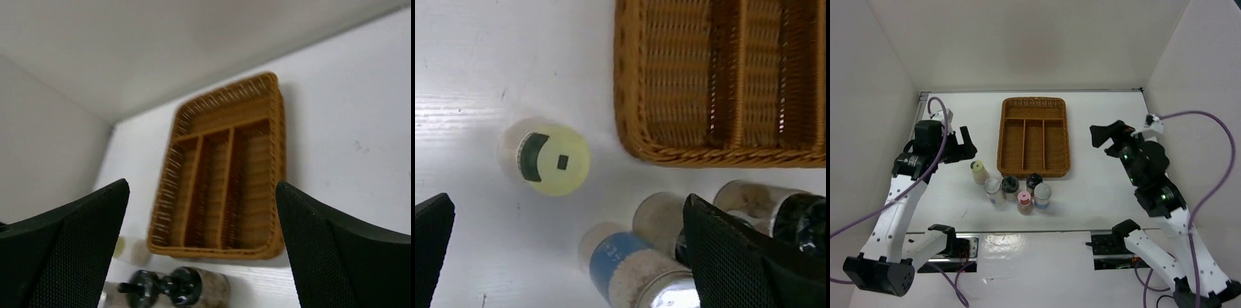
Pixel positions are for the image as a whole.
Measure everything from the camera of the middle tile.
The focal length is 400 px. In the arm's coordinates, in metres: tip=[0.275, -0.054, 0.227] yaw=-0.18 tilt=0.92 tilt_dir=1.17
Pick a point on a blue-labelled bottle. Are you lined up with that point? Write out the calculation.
Blue-labelled bottle: at (647, 287)
Going straight down, the gripper lands at: (526, 180)
Error right in the image ≈ 0.074 m
Error up in the image ≈ -0.066 m
Image right, in the arm's axes = (cos(yaw), sin(yaw)) = (cos(-0.18), sin(-0.18)) = (0.984, -0.179)
Image up, in the arm's axes = (-sin(yaw), cos(yaw)) = (0.179, 0.984)
Move = error right * image right + error up * image up = 0.074 * (0.984, -0.179) + (-0.066) * (0.179, 0.984) = (0.061, -0.078) m
New position = tip + move = (0.275, -0.054) + (0.061, -0.078) = (0.336, -0.132) m
Distance to move = sqrt(0.061^2 + (-0.078)^2) = 0.099 m
Lined up (within 0.02 m)? 0.099 >= 0.02, so no
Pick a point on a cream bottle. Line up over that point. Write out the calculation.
Cream bottle: at (546, 158)
Going straight down, the gripper lands at: (526, 180)
Error right in the image ≈ 0.013 m
Error up in the image ≈ 0.014 m
Image right, in the arm's axes = (cos(yaw), sin(yaw)) = (cos(-0.18), sin(-0.18)) = (0.984, -0.179)
Image up, in the arm's axes = (-sin(yaw), cos(yaw)) = (0.179, 0.984)
Move = error right * image right + error up * image up = 0.013 * (0.984, -0.179) + 0.014 * (0.179, 0.984) = (0.015, 0.011) m
New position = tip + move = (0.275, -0.054) + (0.015, 0.011) = (0.290, -0.043) m
Distance to move = sqrt(0.015^2 + 0.011^2) = 0.019 m
Lined up before moving (within 0.02 m)? 0.019 < 0.02, so yes
